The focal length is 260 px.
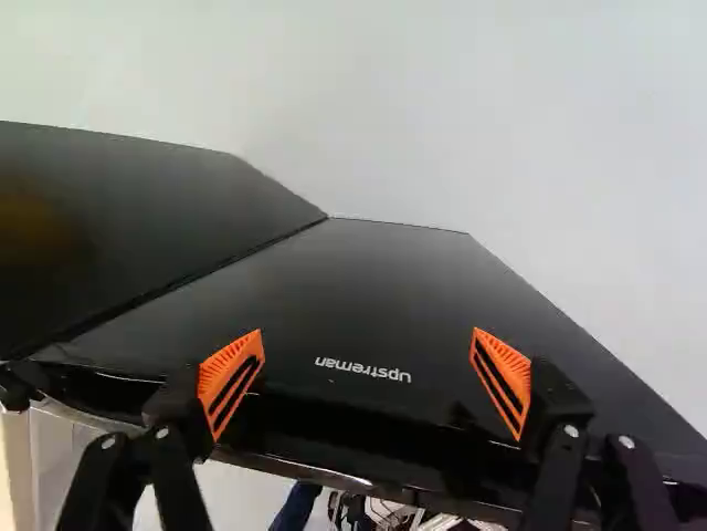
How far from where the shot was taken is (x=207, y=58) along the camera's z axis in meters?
0.812

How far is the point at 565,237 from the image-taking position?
2.712 ft

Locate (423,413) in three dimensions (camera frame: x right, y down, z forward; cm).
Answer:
(3.6, 8.2, 16.0)

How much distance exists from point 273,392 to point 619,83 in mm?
1083

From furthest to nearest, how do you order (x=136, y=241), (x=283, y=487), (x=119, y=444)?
1. (x=283, y=487)
2. (x=136, y=241)
3. (x=119, y=444)

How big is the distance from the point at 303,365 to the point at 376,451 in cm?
7.3

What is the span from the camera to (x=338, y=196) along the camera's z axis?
891 mm

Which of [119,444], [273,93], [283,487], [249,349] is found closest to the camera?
[119,444]

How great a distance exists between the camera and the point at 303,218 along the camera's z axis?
73.8cm

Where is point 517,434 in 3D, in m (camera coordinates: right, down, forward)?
(0.073, 0.075, 0.126)

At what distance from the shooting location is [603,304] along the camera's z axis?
0.871 meters

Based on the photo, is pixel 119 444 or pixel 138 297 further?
pixel 138 297

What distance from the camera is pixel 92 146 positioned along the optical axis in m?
0.430

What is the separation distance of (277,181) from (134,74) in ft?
1.984

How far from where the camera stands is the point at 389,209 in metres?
0.881

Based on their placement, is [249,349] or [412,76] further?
[412,76]

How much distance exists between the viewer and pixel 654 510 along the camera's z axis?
0.076m

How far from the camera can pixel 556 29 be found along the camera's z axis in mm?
666

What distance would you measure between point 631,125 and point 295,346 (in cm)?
105.4

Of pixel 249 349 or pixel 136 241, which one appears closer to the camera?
pixel 249 349

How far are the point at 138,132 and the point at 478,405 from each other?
1324 millimetres

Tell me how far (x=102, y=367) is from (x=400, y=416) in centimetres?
19.6

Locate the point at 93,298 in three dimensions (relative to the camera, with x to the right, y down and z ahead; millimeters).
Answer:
(-242, 18, 231)
